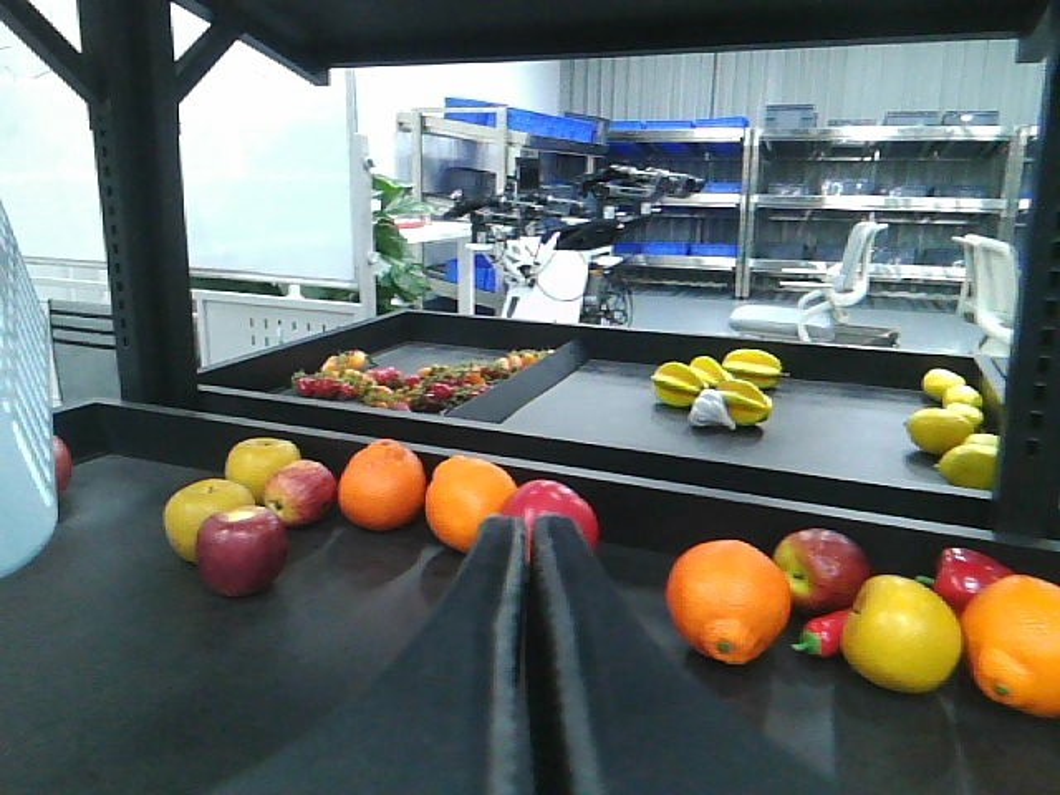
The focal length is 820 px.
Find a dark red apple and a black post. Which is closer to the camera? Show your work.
Dark red apple: at (300, 492), depth ≈ 86.3 cm
Black post: at (126, 33), depth ≈ 102.2 cm
Comparison: 86.3 < 102.2
Answer: dark red apple
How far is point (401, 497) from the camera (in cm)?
85.4
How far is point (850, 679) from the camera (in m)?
0.632
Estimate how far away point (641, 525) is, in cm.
84.2
